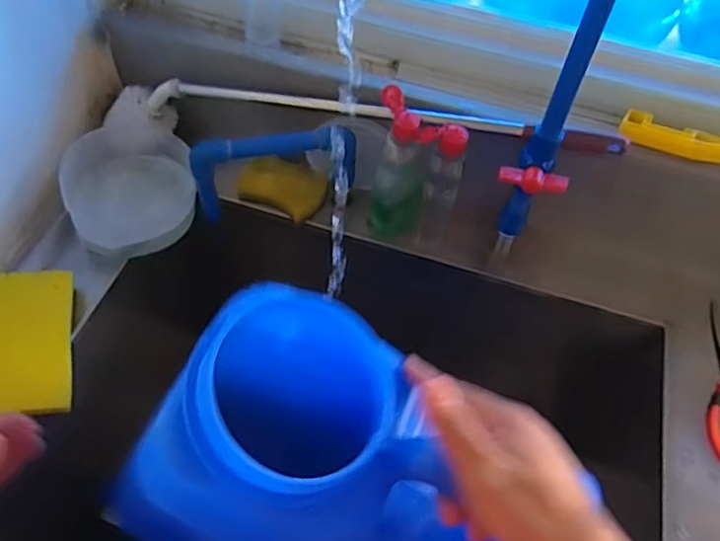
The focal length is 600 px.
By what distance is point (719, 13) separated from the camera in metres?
0.761

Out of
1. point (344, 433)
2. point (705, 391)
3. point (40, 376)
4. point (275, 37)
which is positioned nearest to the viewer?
point (344, 433)

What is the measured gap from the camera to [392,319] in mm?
911

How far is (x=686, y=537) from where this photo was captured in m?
0.543

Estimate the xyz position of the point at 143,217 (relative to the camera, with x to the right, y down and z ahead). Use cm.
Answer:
(-24.4, -6.0, 67.3)

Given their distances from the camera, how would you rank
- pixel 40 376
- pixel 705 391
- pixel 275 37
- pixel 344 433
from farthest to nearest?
pixel 275 37, pixel 705 391, pixel 40 376, pixel 344 433

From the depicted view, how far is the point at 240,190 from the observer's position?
2.385ft

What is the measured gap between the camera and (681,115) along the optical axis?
0.839 meters

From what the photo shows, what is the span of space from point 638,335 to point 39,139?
2.298ft

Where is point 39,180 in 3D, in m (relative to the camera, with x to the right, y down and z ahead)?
(-0.357, -0.101, 0.665)

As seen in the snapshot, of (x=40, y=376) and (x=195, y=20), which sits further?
(x=195, y=20)

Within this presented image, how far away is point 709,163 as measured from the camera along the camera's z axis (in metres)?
0.621

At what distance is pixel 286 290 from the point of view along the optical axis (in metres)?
0.377

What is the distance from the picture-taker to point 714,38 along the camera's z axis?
0.781m

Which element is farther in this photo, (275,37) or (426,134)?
(275,37)

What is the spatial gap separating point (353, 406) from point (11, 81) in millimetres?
466

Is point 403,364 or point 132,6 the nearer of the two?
point 403,364

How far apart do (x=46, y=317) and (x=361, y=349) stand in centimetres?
36.2

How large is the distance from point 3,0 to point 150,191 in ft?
0.760

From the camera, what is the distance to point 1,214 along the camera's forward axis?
62.0 centimetres

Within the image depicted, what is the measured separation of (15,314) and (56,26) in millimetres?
301

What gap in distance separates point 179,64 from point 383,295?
0.426 m

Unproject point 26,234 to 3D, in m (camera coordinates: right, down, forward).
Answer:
(-0.370, -0.040, 0.662)
